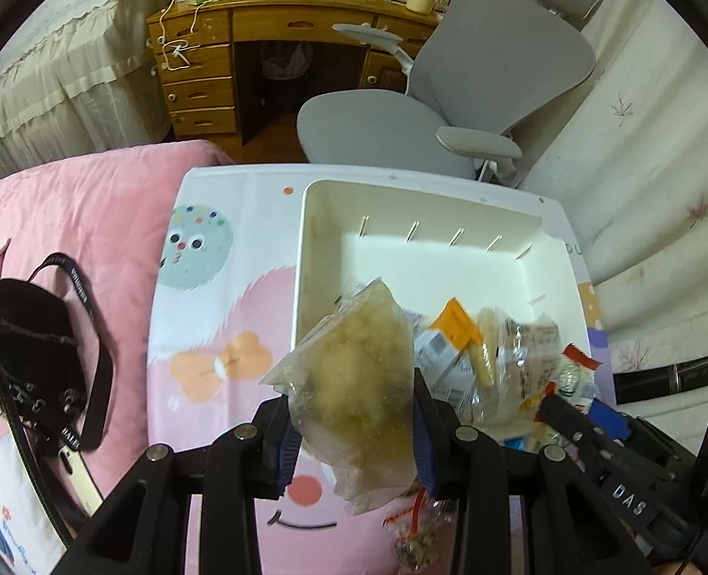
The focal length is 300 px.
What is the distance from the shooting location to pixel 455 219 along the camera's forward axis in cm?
32.5

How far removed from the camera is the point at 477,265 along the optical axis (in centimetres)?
36.7

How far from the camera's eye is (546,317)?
0.33m

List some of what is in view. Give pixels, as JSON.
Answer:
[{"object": "clear crumbly-snack bag", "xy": [354, 380]}]

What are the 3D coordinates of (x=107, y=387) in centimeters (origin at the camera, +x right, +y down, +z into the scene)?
(-37.1, 14.4, 32.1)

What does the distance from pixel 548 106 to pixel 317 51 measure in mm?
1107

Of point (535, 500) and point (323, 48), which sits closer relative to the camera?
point (535, 500)

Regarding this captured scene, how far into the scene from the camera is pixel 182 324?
0.28 metres

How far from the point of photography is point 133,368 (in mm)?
363

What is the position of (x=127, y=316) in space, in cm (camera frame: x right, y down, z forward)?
(-36.4, 4.2, 38.4)

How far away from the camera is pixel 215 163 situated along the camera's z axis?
561 mm

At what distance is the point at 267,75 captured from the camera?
112.7 cm

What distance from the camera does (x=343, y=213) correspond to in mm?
320

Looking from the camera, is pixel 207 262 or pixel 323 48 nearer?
pixel 207 262

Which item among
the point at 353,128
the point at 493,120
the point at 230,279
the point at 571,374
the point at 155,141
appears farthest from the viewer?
the point at 155,141

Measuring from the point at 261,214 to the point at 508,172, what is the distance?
58.6 centimetres

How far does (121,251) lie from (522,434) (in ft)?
2.09

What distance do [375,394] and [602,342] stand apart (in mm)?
487
